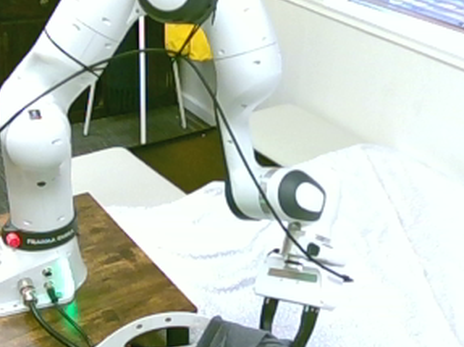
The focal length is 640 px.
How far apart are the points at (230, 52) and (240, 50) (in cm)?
1.6
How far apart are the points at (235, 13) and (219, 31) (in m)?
0.037
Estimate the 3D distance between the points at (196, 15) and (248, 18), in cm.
8.5
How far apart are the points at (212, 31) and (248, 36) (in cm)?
5.8
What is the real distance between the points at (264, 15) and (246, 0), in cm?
3.8
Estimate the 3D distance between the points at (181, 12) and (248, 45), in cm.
11.9
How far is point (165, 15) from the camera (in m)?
0.933
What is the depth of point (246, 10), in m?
0.984
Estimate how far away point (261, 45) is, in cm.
100.0
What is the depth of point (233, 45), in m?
0.994
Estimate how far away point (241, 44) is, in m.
0.991
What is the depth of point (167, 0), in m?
0.918
